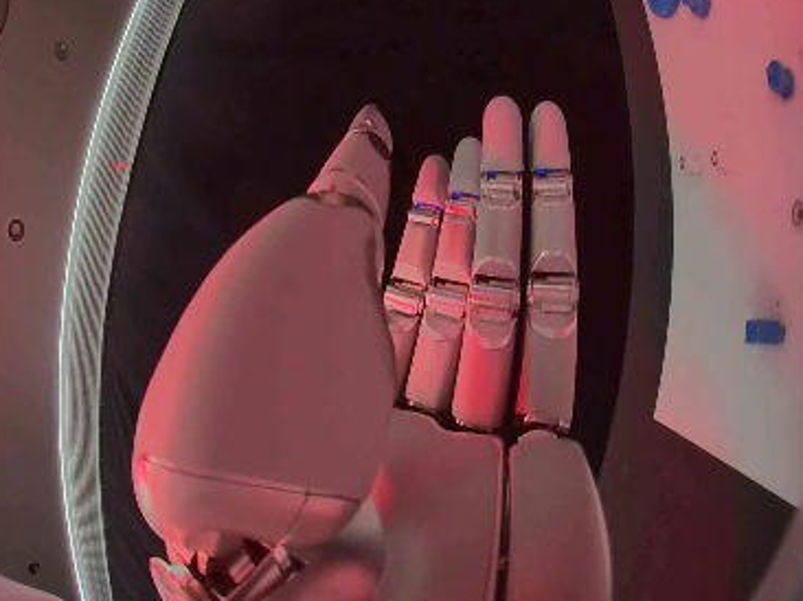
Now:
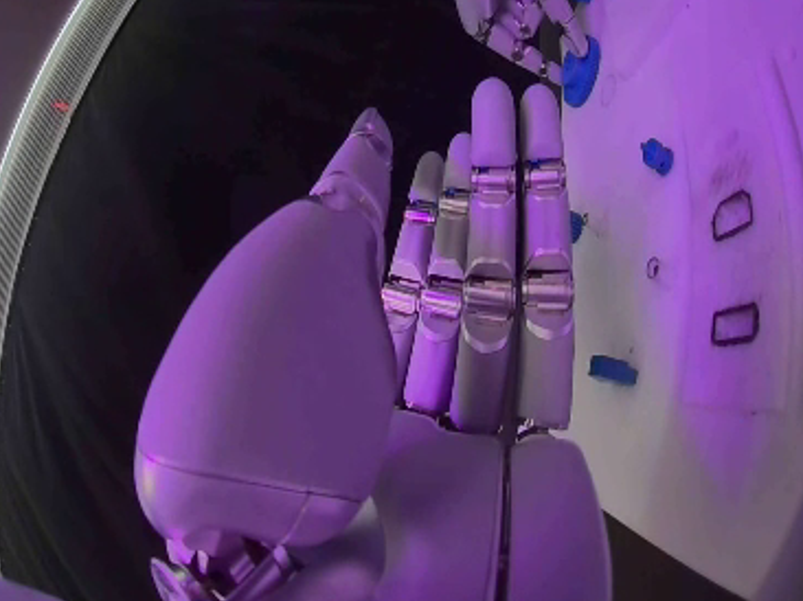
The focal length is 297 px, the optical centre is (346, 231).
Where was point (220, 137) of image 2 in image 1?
[280, 149]
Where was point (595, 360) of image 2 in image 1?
[749, 325]
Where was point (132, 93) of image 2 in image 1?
[183, 132]
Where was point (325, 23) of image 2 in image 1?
[362, 2]
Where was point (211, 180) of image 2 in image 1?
[280, 195]
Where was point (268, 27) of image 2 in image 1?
[305, 25]
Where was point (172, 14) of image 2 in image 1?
[205, 44]
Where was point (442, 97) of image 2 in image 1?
[502, 44]
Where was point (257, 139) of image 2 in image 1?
[319, 140]
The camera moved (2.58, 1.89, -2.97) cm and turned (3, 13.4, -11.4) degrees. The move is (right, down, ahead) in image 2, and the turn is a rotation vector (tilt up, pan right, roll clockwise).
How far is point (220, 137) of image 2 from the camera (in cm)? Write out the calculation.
Match in image 1: (280, 149)
Lens distortion: too large to triangulate
Depth ≈ 68.5 cm
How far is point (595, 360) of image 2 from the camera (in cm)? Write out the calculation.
Match in image 1: (749, 325)
Lens distortion: too large to triangulate
Depth ≈ 12.1 cm
